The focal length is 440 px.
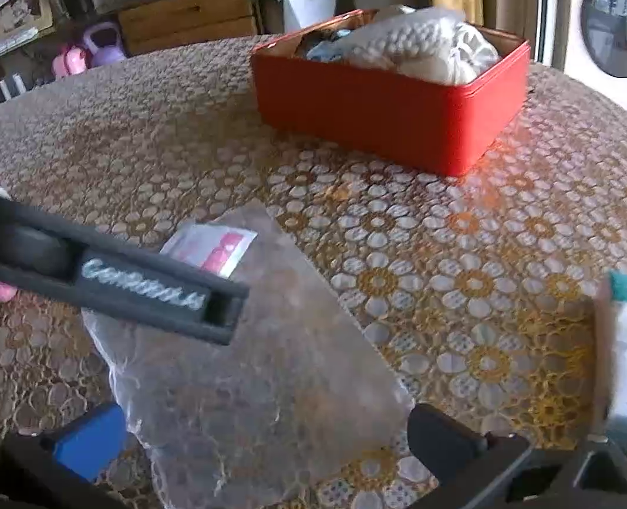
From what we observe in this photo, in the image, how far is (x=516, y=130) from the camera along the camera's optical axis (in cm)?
32.5

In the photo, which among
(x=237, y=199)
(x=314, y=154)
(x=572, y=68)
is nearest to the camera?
(x=237, y=199)

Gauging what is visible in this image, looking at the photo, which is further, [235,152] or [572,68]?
[572,68]

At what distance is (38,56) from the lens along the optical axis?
5.034 feet

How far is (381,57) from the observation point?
0.242 m

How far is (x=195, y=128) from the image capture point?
369 mm

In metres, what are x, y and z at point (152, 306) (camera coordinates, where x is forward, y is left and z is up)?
(0.128, 0.049, -0.015)

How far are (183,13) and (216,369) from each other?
5.390ft

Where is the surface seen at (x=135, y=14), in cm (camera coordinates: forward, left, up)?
(139.2, 64.2, 94.1)

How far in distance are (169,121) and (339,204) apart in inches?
8.72

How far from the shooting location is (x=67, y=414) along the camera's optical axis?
169mm

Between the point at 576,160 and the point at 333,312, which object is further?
the point at 576,160

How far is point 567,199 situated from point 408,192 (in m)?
0.111

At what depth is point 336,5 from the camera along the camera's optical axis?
166.4cm

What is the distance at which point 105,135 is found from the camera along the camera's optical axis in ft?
1.292

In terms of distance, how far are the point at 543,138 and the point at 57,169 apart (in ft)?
1.412

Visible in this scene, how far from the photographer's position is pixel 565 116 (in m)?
0.348

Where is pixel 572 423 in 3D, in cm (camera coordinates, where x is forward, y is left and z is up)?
(14.8, -11.0, -6.6)

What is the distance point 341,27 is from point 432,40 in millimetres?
207

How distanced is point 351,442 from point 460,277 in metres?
0.102

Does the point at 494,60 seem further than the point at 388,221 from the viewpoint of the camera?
Yes

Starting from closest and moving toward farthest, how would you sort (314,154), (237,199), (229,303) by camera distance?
(229,303)
(237,199)
(314,154)

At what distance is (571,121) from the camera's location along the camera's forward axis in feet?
1.118
